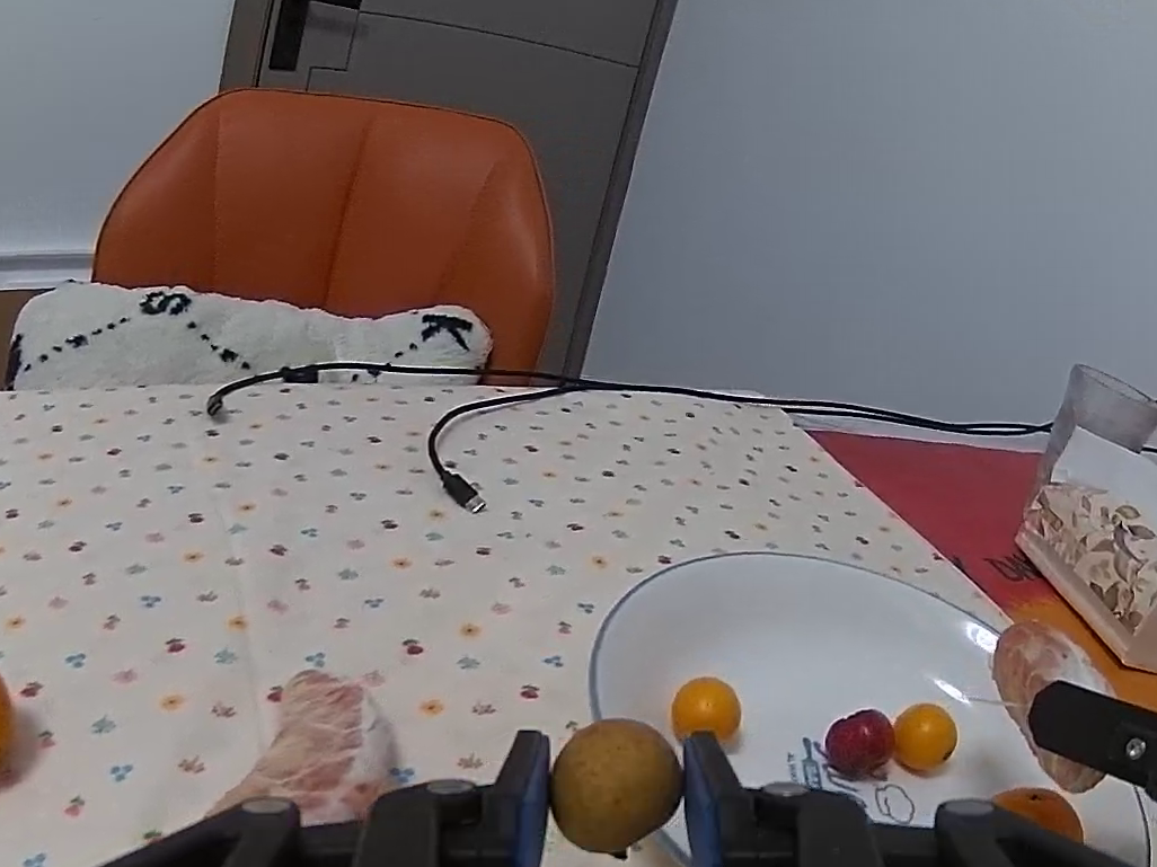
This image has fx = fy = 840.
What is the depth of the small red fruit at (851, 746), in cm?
29.6
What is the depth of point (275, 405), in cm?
44.5
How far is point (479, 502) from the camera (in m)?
0.398
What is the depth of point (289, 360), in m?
0.713
